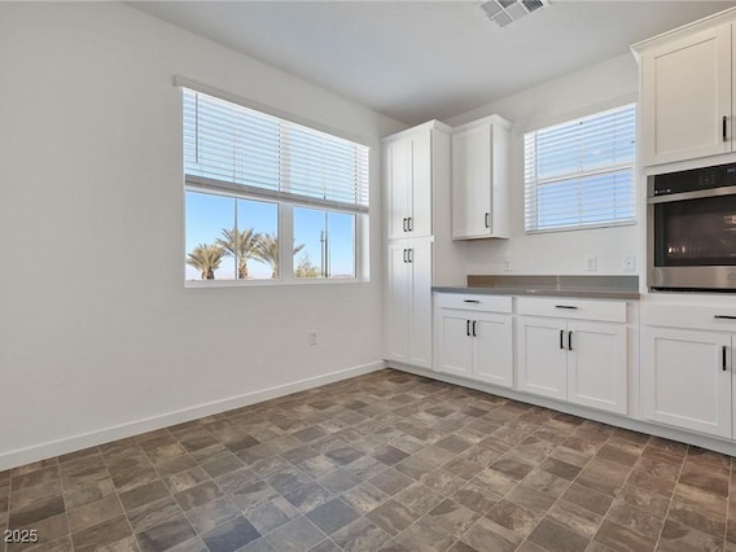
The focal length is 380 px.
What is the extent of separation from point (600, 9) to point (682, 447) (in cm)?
279

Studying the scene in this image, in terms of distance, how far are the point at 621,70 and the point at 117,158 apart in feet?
12.2

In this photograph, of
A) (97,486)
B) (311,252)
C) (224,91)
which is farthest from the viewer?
(311,252)

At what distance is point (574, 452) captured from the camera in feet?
7.16

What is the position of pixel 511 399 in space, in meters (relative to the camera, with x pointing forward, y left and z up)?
(3.12, -1.18, -1.02)

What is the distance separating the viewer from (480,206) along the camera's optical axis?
3555 mm

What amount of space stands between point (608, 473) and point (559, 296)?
1.20m

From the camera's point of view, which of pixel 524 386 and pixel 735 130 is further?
pixel 524 386

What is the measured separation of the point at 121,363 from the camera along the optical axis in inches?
97.2

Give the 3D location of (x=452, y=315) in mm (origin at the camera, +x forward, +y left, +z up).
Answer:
(3462, -776, -360)

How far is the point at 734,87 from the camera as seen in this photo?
2.09m

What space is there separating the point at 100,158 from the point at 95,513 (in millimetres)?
1941

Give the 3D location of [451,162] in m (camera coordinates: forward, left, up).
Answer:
(3.78, -0.83, 1.13)

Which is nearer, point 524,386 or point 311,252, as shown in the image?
point 524,386

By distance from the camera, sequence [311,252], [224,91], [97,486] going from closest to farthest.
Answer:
1. [97,486]
2. [224,91]
3. [311,252]

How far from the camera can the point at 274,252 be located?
330 cm

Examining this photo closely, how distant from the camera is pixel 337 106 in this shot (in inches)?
144

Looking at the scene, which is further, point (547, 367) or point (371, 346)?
point (371, 346)

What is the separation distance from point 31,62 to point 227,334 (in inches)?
78.0

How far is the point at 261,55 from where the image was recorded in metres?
3.02

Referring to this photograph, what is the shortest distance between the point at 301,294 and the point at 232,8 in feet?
6.97

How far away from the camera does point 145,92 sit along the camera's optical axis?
257 cm

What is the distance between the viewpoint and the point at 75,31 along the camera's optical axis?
2.32 metres
